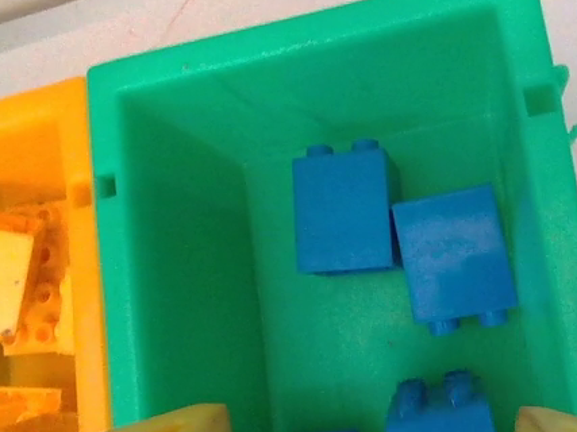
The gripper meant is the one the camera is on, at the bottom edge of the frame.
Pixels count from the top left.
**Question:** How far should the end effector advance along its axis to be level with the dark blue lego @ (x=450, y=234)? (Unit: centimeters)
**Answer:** 7.8cm in the pointing direction.

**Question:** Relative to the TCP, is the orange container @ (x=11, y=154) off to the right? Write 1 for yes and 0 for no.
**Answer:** 0

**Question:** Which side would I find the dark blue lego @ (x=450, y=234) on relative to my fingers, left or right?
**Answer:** Easy: right.

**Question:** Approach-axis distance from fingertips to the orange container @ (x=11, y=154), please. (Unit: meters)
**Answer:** Approximately 0.093m.

